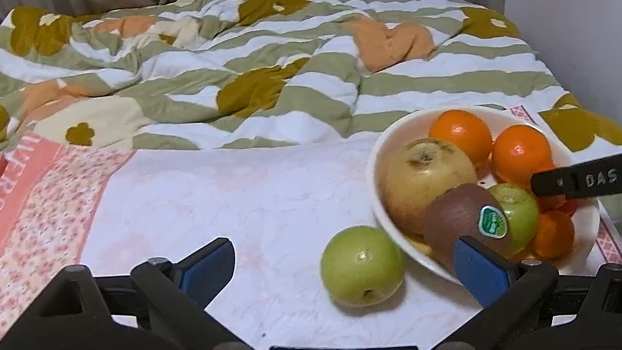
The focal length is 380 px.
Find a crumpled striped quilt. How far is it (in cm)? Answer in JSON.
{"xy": [252, 76], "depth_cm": 76.1}
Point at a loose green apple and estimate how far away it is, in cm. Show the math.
Pixel: (361, 271)
Opposite edges: (321, 278), (403, 254)
Apparent span = sqrt((403 - 321)**2 + (278 - 254)**2) = 85 px
True span ~ 5.4 cm
Distance = focal length * true span / apparent span = 380 * 5.4 / 85 = 24.1 cm
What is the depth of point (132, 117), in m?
0.675
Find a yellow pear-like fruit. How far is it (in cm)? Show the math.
Pixel: (427, 178)
Opposite edges: (387, 212), (457, 147)
Apparent span = sqrt((457 - 387)**2 + (212 - 147)**2) = 96 px
True span ~ 6.9 cm
Distance = focal length * true span / apparent span = 380 * 6.9 / 96 = 27.3 cm
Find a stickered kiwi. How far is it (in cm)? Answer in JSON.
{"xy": [460, 216], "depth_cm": 21.5}
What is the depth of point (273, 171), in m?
0.344
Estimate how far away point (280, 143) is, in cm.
58.7
